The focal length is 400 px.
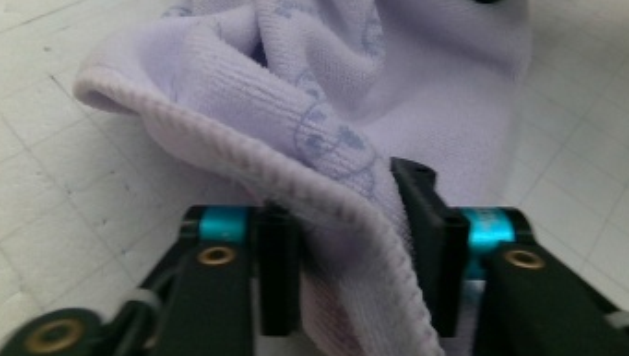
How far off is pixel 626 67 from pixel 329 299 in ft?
0.61

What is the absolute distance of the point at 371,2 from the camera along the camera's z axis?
13.3 cm

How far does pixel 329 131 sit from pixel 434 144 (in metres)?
0.05

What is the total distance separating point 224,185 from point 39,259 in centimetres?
5.2

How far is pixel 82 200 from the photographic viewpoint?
113mm

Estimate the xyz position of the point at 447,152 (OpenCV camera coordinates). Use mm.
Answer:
(42, -8, 127)

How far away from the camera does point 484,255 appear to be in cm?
7.5

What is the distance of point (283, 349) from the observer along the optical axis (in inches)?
3.46

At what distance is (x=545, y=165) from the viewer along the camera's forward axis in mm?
144

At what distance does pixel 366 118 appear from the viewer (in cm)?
13.1

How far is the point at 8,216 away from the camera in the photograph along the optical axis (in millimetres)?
107

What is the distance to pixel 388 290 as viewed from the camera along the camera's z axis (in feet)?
0.26

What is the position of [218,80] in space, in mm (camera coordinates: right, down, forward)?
(-21, -22, 89)

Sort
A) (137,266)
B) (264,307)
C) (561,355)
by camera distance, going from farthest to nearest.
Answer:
(137,266) → (264,307) → (561,355)

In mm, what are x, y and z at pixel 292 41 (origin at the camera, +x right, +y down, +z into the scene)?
(-6, -37, 109)

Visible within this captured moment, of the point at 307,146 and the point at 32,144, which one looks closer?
the point at 307,146

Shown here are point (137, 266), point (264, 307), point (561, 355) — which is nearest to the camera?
point (561, 355)

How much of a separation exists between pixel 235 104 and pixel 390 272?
4.8 cm

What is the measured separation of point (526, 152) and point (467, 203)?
50mm

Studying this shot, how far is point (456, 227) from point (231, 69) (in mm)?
58

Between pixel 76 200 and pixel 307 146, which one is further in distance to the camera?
pixel 76 200

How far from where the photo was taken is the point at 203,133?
0.08m
